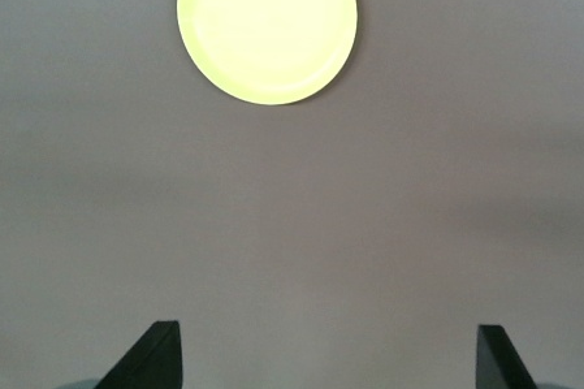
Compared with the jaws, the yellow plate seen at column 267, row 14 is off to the left.
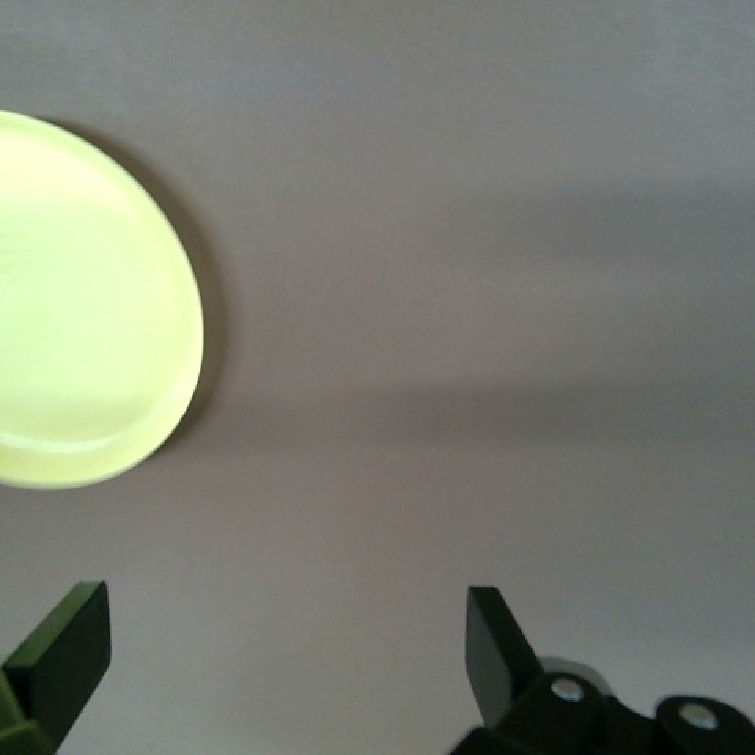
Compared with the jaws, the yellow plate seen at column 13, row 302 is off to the left.
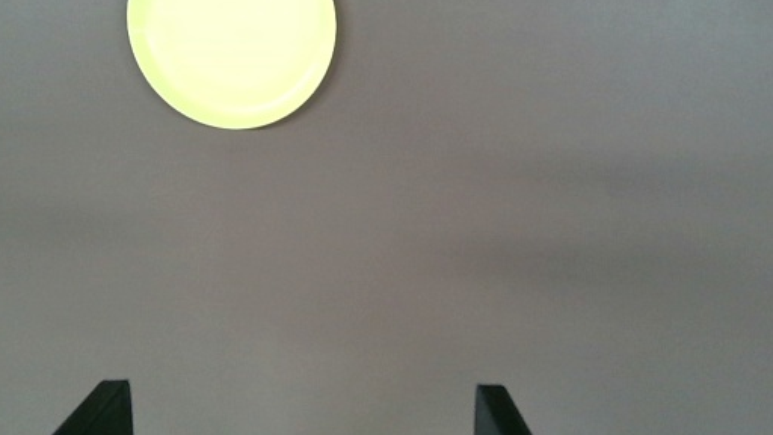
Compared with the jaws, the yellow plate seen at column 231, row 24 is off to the left.
